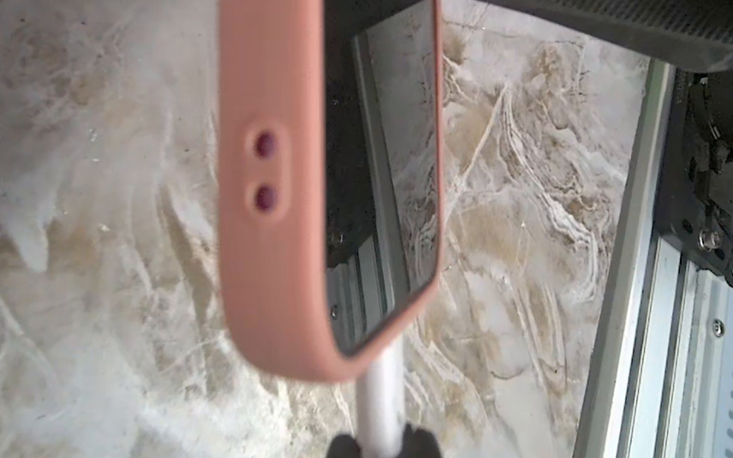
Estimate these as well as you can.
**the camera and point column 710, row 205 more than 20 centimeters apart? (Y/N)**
Y

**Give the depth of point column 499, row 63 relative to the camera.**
Approx. 28 centimeters

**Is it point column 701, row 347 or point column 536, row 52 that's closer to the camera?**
Point column 536, row 52

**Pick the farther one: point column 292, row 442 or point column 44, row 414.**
Point column 292, row 442

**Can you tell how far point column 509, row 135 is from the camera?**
Approx. 28 centimeters

